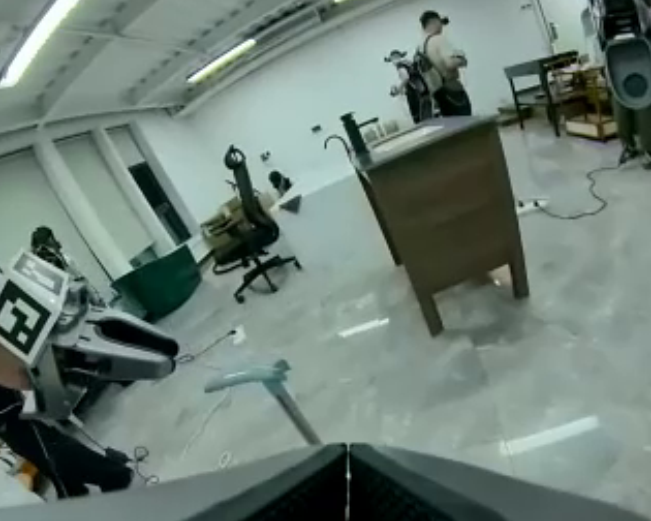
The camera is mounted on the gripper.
Point (187, 207) is less than 3 m from camera, true? Return a boolean. Answer: false
From where this photo was taken, how far away is point (641, 172)? No need to be exact. Answer: 1.2 m from the camera.
am i right that point (153, 255) is further from camera than point (205, 335)
Return a boolean. Answer: true
Work out how far point (238, 67) is from the camera's viewpoint. No need to be exact. Answer: Estimated at 4.6 m.
From where this photo was taken, how far away is point (308, 94)? No need to be exact. Answer: Estimated at 4.8 m.
How far does the camera sit from point (168, 162)? No need to be exact. Answer: It's roughly 4.9 m from the lens.
